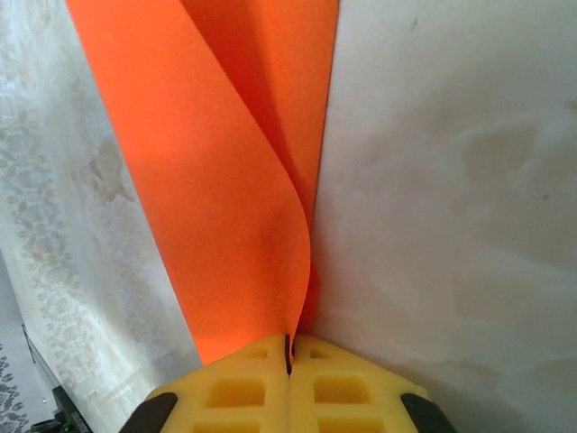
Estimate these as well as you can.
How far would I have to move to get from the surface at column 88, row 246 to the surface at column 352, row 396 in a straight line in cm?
Approximately 19.1 cm

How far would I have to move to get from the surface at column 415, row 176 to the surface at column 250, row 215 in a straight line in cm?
Approximately 4.2 cm

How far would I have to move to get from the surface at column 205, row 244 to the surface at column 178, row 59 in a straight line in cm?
Approximately 5.0 cm

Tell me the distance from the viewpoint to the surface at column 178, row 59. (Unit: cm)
Approximately 8.8 cm

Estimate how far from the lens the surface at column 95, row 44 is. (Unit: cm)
Approximately 10.8 cm

